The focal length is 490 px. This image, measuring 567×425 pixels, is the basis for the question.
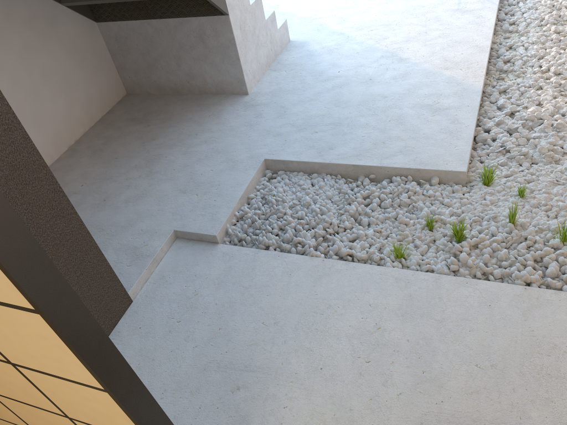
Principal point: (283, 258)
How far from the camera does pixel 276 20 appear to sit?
4154 mm

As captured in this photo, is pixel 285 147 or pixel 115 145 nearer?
pixel 285 147

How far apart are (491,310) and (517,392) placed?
0.38 meters

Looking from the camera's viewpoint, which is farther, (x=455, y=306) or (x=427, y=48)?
(x=427, y=48)

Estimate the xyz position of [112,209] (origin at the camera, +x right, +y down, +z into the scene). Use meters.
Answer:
(-1.04, -0.30, 2.97)

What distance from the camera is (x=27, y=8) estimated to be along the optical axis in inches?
125

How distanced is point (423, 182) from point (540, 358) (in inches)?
46.5

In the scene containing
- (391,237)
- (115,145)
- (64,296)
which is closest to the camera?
(64,296)

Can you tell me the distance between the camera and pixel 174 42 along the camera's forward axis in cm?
360

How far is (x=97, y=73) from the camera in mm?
3784

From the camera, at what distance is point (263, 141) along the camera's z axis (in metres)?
3.19

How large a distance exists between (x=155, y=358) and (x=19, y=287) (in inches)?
61.3

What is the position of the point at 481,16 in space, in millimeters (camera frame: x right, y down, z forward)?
(1586, -1943, 3918)

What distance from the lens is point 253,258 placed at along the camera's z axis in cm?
254

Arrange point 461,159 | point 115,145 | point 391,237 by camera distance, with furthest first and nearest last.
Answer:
1. point 115,145
2. point 461,159
3. point 391,237

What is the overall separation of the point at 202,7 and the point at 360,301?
7.74ft

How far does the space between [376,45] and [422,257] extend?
2.26 m

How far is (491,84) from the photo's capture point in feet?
11.1

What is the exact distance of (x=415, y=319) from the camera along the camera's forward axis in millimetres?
2097

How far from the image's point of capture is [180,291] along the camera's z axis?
2463 mm

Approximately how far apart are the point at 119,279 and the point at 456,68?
2658mm

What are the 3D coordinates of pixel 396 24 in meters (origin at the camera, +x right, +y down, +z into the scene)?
(0.95, -1.96, 4.10)
